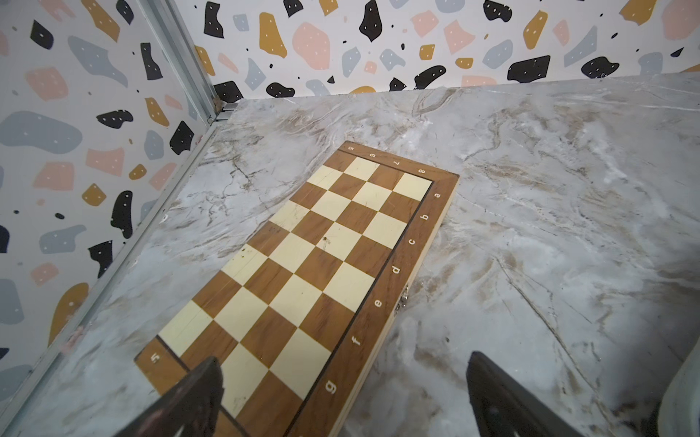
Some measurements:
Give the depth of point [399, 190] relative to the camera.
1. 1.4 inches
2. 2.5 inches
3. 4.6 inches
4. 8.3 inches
4.

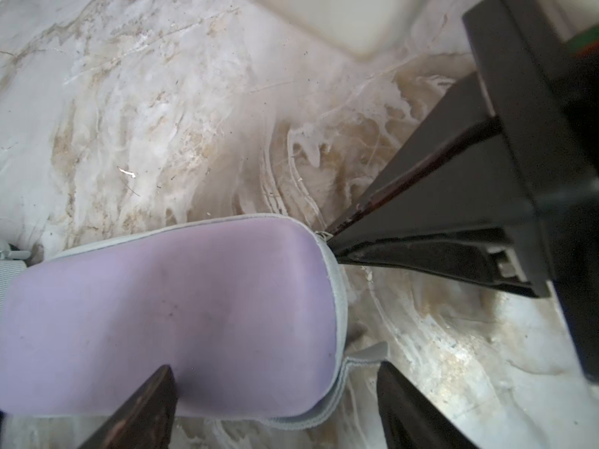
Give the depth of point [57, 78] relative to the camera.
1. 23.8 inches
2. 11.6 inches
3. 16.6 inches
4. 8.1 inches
4.

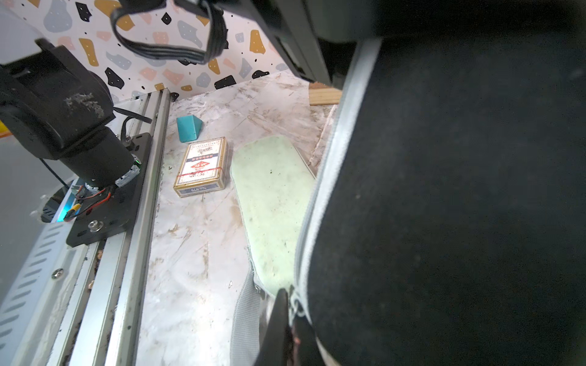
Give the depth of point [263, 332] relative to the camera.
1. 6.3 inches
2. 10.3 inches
1.

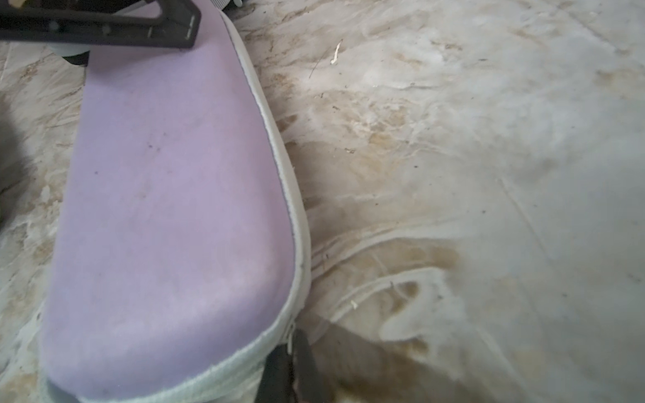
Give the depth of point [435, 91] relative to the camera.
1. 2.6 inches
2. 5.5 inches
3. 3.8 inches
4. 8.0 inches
2.

